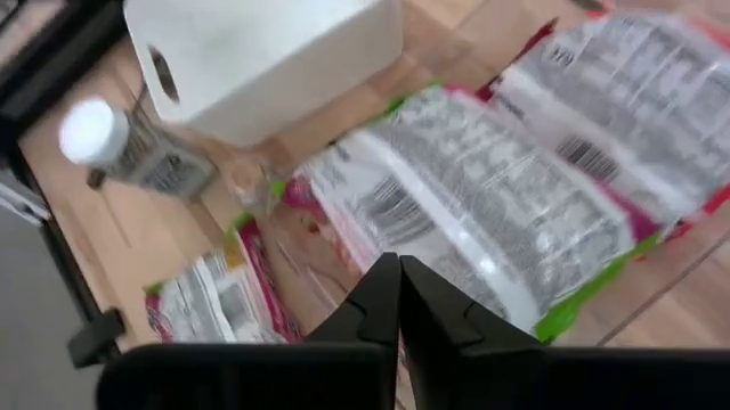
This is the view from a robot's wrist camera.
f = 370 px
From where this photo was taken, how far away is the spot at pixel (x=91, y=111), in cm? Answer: around 24.4 centimeters
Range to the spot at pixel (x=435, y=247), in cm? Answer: around 14.4 centimeters
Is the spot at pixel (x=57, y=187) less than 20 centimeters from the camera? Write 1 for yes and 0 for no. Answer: 0
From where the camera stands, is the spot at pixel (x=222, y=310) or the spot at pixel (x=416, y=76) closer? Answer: the spot at pixel (x=222, y=310)
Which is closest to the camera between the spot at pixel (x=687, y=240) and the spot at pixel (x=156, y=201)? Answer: the spot at pixel (x=687, y=240)
